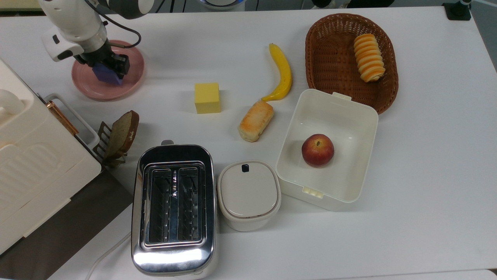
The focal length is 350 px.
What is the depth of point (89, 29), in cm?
69.9
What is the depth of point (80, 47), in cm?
72.6
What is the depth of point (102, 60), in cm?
80.7
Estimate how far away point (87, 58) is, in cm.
78.6
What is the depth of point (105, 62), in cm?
84.2
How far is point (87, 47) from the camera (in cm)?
73.4
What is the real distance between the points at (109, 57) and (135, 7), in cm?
20.0
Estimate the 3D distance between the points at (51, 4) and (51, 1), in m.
0.007
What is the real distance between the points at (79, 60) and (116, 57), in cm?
10.9
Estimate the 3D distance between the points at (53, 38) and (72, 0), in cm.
14.8
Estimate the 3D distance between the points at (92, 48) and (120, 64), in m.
0.100
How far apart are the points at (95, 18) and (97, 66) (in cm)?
23.9
